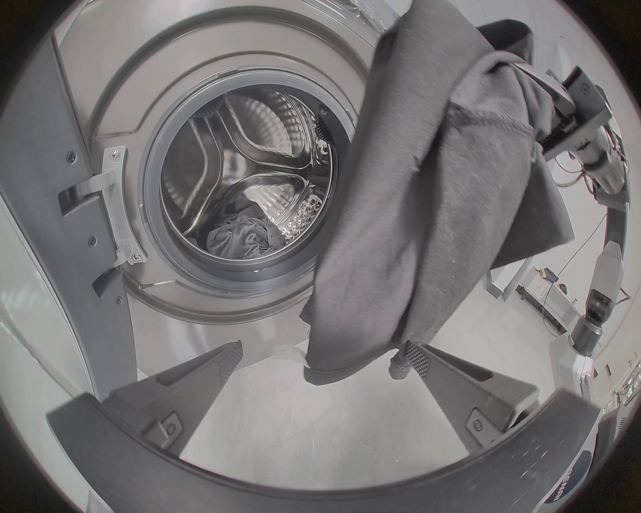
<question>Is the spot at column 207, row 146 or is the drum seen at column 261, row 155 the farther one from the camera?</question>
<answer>the drum seen at column 261, row 155</answer>
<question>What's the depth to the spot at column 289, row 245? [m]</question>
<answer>around 0.387 meters</answer>
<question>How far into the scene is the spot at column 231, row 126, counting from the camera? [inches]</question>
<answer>around 13.1 inches</answer>
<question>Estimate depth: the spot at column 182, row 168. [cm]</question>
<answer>around 32.8 centimeters</answer>
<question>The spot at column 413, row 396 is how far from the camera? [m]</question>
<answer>around 0.439 meters</answer>
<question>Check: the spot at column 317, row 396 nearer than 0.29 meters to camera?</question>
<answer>no</answer>
